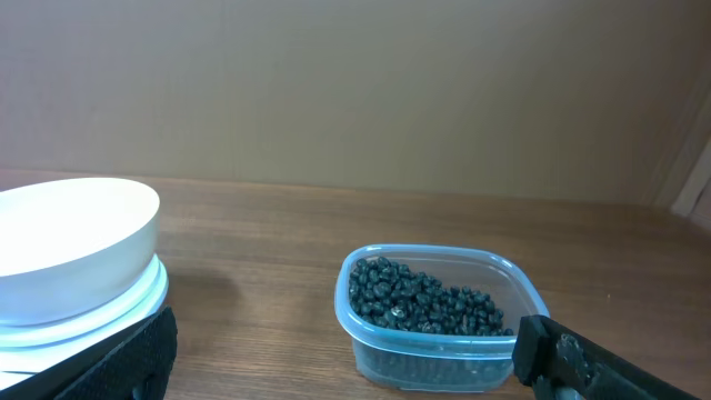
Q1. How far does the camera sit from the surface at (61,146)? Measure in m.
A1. Depth: 0.630 m.

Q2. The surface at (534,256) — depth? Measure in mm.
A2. The depth is 474 mm.

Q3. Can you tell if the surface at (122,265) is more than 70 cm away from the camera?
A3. nope

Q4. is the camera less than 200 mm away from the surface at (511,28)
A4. nope

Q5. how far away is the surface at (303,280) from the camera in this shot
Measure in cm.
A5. Depth: 40.5 cm.

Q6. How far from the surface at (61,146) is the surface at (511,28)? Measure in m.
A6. About 0.771 m.

